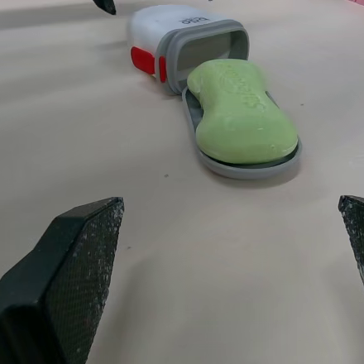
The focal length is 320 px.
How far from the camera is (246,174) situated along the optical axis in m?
0.157

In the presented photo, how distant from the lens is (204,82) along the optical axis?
19.2cm

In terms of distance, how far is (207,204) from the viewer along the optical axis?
149 mm

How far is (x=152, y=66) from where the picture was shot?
0.222 meters

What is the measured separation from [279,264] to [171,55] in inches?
5.72

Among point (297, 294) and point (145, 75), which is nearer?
point (297, 294)

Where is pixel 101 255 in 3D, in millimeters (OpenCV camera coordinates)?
(-21, 19, 85)

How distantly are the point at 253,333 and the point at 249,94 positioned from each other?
118mm

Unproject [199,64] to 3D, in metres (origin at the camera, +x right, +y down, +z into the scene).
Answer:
(0.012, -0.081, 0.223)

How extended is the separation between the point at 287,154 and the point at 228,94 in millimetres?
45

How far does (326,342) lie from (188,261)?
0.055m

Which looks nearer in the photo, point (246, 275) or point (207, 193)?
point (246, 275)

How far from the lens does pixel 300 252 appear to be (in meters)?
0.125

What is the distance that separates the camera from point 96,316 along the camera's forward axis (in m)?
0.080

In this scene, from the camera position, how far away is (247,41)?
22.9cm

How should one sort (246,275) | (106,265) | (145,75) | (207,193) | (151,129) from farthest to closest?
1. (145,75)
2. (151,129)
3. (207,193)
4. (246,275)
5. (106,265)

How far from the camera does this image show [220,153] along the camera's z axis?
158 mm

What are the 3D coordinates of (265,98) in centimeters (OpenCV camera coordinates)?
(4.5, -4.4, 17.1)

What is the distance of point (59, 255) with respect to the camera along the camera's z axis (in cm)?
6.5

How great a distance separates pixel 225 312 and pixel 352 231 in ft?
0.163

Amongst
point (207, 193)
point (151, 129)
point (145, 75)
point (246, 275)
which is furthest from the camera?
point (145, 75)

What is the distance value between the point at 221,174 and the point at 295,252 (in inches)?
2.19

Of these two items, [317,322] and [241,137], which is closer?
[317,322]
